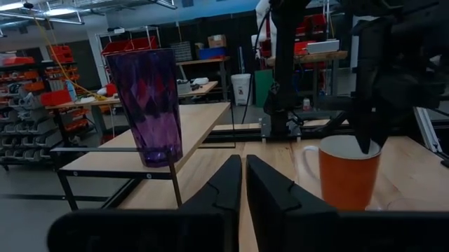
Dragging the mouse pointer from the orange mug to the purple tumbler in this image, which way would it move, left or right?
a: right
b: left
b
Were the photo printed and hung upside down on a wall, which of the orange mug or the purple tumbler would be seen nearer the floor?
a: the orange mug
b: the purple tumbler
b
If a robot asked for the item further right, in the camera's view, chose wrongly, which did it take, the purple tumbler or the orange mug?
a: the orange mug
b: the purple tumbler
b
